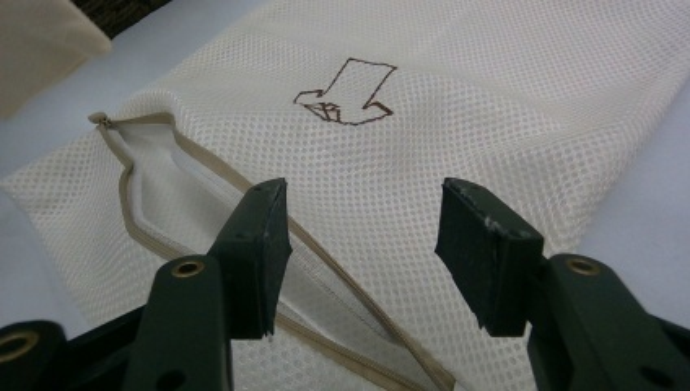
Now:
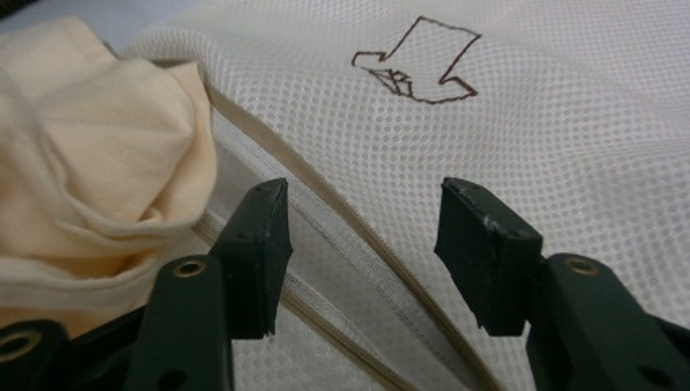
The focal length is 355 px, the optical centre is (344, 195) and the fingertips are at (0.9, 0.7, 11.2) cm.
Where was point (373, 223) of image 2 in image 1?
[310, 228]
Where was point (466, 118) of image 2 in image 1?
[383, 133]
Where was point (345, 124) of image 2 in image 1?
[285, 149]
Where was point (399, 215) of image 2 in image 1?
[331, 217]
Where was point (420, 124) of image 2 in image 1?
[346, 142]
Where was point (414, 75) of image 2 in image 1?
[342, 105]
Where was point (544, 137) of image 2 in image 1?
[454, 142]
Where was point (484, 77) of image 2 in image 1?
[398, 99]
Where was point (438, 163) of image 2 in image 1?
[363, 172]
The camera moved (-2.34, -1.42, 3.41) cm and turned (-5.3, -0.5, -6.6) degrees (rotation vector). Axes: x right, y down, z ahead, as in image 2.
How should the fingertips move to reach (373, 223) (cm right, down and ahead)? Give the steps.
In image 1: (310, 228)
Lens distortion: small
Corrected for the turn = (310, 228) rotated by (5.3, 0.5, 6.6) degrees = (312, 191)
Disparity in x = 312 - 373 = -61 px
Pixels from centre = 312 - 344 = -32 px
Depth = (focal length · move right - pixels from centre · move ahead) / disparity = (355 · (-2.34) - (-32) · 3.41) / (-61) = (-830.7 - (-109.12)) / (-61) = -721.58 / (-61) = 11.8 cm
Right of the camera = (x - centre x) · depth / focal length = (373 - 344) · 11.8 / 355 = 1.0 cm
Down from the camera = (y - centre y) · depth / focal length = (223 - 195) · 11.8 / 355 = 0.9 cm
From the fingertips = (right, down, depth) - fingertips = (1.0, 0.9, 11.8) - (0.9, 0.7, 11.2) = (0.1, 0.2, 0.6) cm
Between the fingers? yes
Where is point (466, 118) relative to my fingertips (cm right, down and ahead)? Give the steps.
In image 1: (383, 133)
Lens distortion: small
Corrected for the turn = (383, 133) rotated by (5.3, 0.5, 6.6) degrees = (396, 104)
Disparity in x = 396 - 466 = -70 px
Pixels from centre = 396 - 344 = 52 px
Depth = (focal length · move right - pixels from centre · move ahead) / disparity = (355 · (-2.34) - 52 · 3.41) / (-70) = (-830.7 - 177.32) / (-70) = -1008.02 / (-70) = 14.4 cm
Right of the camera = (x - centre x) · depth / focal length = (466 - 344) · 14.4 / 355 = 4.9 cm
Down from the camera = (y - centre y) · depth / focal length = (118 - 195) · 14.4 / 355 = -3.1 cm
From the fingertips = (right, down, depth) - fingertips = (4.9, -3.1, 14.4) - (0.9, 0.7, 11.2) = (4.0, -3.8, 3.2) cm
Between the fingers? no
